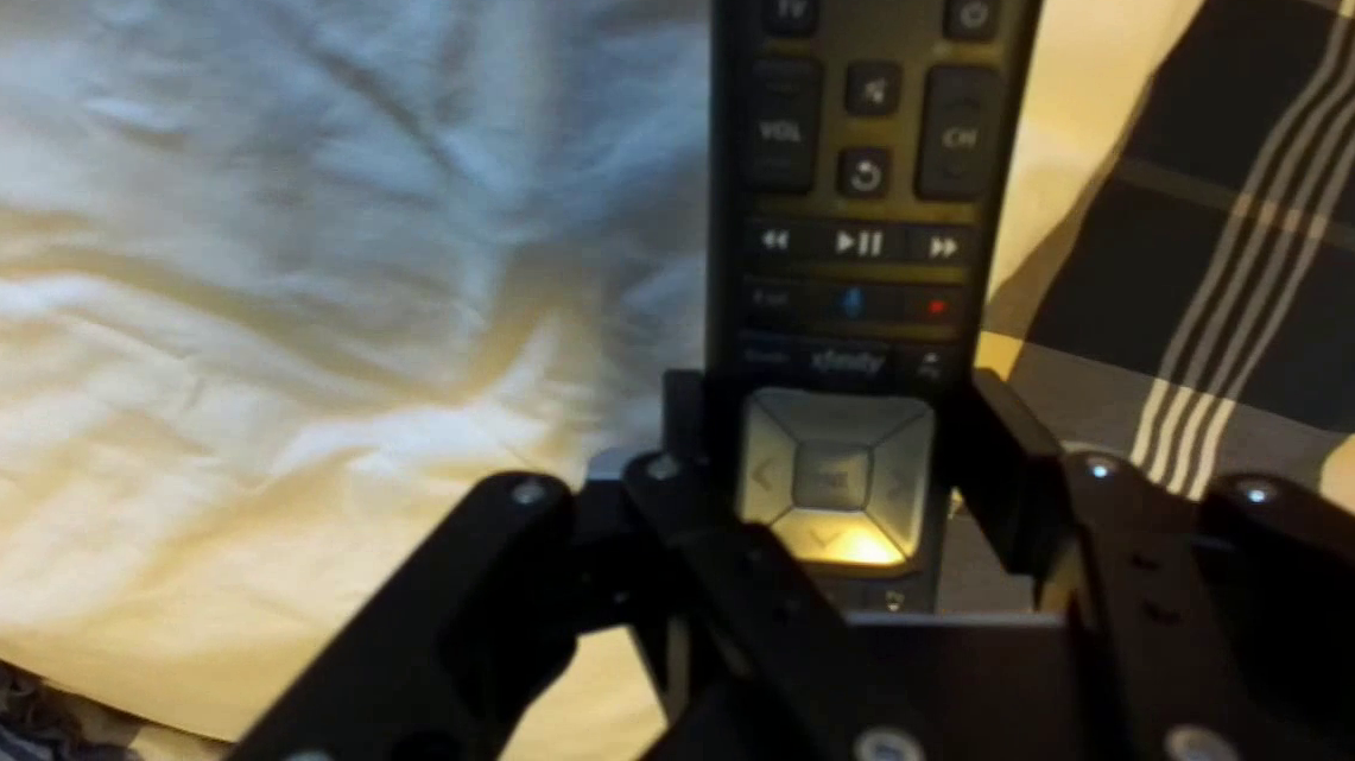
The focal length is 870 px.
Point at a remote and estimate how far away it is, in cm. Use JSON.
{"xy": [877, 2], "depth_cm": 12.5}
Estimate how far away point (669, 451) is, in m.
0.133
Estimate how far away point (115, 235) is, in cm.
24.6
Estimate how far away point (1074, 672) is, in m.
0.088
